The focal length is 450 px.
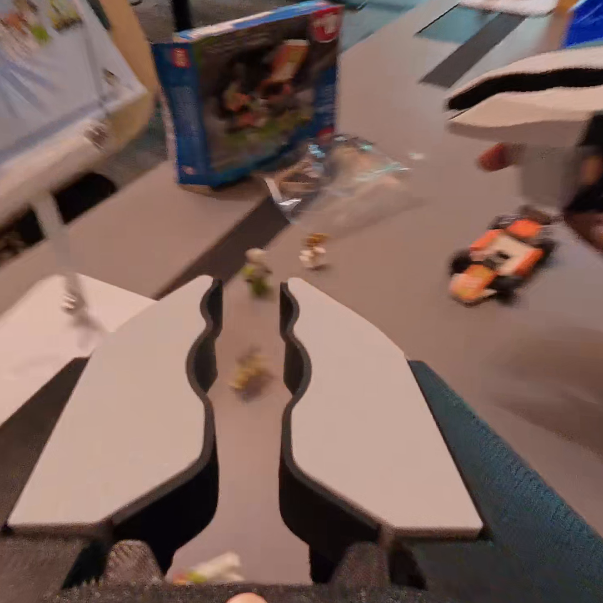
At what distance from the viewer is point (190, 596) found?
0.049 meters

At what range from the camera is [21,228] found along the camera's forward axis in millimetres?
1459

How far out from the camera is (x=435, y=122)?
1.992 feet

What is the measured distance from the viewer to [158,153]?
1.834 meters

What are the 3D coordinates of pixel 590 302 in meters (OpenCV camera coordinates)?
(0.233, 0.002, 0.397)

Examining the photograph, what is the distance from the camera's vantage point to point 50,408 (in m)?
0.076

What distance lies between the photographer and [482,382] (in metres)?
0.341

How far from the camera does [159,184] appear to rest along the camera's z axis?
19.60 inches

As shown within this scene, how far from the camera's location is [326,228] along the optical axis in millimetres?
452

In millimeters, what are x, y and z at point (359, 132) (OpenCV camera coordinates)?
(68, -211, 582)

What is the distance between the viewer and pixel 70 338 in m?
0.343
